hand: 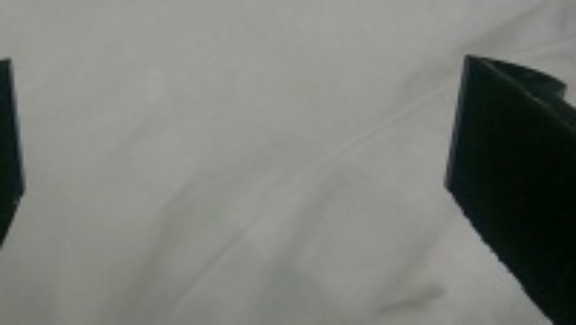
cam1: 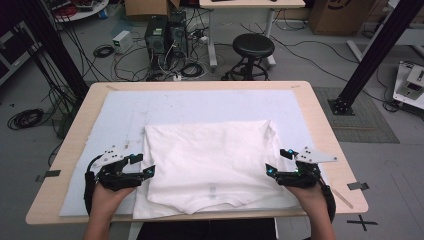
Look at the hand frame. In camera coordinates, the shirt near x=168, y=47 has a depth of 0.21m.
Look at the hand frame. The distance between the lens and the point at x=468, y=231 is 0.17m.
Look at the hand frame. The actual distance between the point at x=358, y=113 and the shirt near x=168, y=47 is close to 0.07m.
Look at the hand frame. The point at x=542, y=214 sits 0.09m from the camera.
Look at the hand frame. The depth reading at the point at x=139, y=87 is 0.19m.
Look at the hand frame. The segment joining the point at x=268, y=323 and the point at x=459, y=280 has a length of 0.05m.
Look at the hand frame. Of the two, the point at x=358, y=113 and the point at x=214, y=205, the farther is the point at x=358, y=113.
